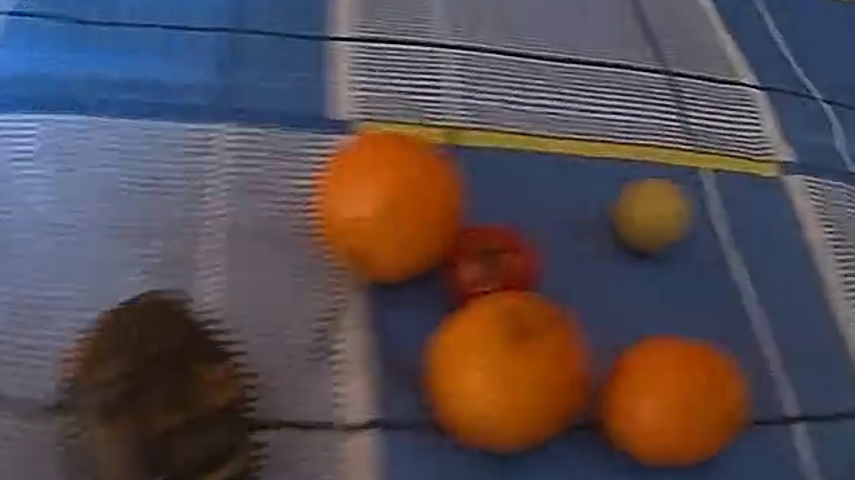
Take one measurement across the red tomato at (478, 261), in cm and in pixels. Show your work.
Physical span ≈ 2.6 cm
Edge pixels: (445, 268), (536, 251)
Span in pixels = √((536 - 445)² + (268 - 251)²) = 93 px
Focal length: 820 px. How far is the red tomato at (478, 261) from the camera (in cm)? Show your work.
Distance = focal length · physical span / span in pixels = 820 · 2.6 / 93 = 22.9 cm
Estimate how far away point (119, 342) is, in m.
0.166
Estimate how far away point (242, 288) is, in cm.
22.0
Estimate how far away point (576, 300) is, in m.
0.250
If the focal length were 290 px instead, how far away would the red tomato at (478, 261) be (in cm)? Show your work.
Distance = focal length · physical span / span in pixels = 290 · 2.6 / 93 = 8.1 cm
